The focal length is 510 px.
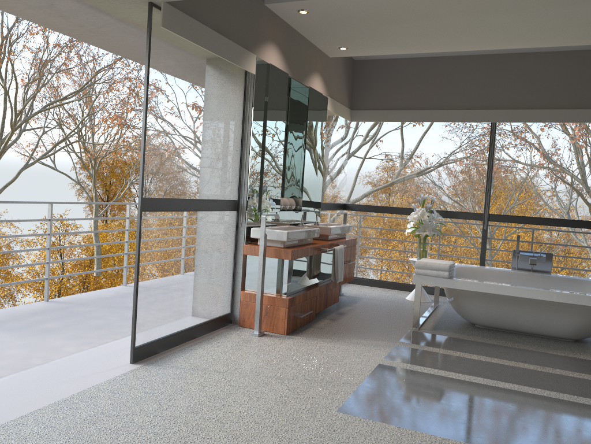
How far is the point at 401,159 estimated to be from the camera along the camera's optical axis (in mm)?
18405

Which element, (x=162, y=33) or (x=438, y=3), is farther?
(x=162, y=33)

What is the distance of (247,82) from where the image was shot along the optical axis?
4386 mm

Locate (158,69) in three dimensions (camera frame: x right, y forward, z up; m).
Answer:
(-2.00, 7.45, 2.15)

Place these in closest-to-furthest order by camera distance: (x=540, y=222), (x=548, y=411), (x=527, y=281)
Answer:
(x=548, y=411), (x=527, y=281), (x=540, y=222)

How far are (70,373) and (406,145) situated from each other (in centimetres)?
689

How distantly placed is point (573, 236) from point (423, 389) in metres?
18.7

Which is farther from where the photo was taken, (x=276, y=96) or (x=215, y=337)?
(x=276, y=96)

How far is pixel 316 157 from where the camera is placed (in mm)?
5754

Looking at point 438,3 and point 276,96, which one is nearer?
point 438,3

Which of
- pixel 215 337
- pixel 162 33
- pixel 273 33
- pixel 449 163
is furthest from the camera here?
pixel 449 163

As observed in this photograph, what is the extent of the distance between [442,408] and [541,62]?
4640 millimetres

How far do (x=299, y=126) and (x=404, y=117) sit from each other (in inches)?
70.0

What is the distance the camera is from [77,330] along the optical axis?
3987 mm

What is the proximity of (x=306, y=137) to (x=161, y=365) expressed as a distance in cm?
294

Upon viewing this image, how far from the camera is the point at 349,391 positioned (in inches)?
122

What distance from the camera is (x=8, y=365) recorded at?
316cm

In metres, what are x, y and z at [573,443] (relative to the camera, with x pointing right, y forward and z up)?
(1.42, 2.60, -1.15)

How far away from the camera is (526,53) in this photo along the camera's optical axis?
602 centimetres

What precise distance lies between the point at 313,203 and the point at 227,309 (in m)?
1.87

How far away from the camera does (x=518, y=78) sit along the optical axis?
605 centimetres

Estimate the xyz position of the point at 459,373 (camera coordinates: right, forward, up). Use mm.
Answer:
(1145, 3568, -1088)

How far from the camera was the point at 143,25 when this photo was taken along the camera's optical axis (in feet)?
12.2
